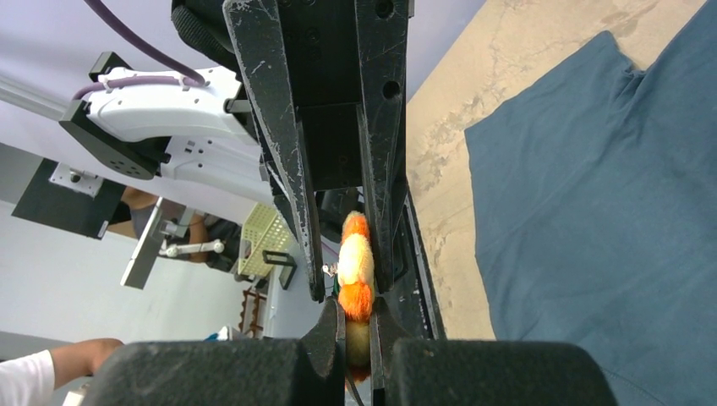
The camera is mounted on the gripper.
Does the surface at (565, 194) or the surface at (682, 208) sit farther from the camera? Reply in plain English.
Farther: the surface at (565, 194)
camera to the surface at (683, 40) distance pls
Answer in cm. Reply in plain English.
Depth: 29 cm.
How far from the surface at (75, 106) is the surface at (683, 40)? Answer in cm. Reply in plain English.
Looks like 55 cm.
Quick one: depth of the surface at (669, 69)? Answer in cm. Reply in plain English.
30 cm from the camera.
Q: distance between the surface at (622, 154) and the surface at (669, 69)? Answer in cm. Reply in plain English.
Straight line: 7 cm.
